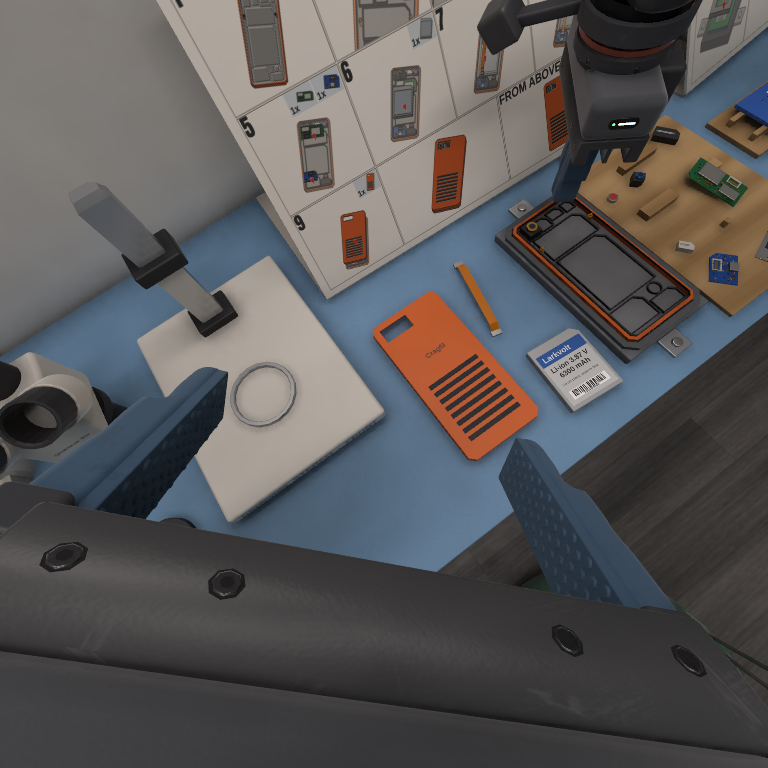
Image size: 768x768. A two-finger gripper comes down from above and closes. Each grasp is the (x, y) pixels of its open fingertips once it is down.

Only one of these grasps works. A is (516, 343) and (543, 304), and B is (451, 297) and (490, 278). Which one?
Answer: B

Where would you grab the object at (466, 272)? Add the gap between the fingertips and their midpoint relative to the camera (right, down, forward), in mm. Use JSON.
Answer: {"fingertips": [[463, 302], [489, 291]], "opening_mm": 31, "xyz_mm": [101, -95, 430]}

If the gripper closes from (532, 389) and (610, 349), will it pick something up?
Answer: No

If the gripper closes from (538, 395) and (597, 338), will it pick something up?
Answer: No

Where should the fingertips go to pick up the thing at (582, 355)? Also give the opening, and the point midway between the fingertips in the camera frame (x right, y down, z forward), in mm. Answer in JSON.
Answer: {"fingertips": [[547, 333], [597, 408]], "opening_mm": 89, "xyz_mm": [187, -14, 391]}

